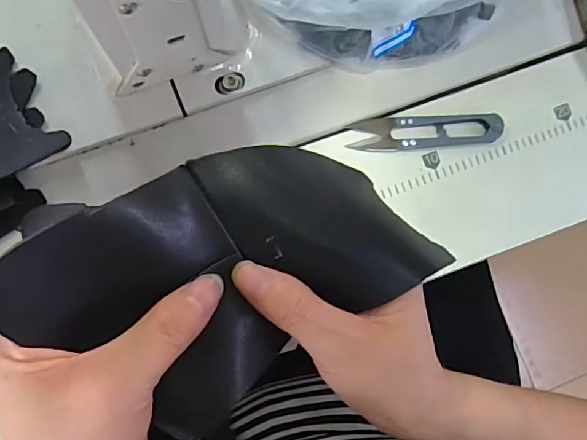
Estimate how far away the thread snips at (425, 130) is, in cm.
32.9
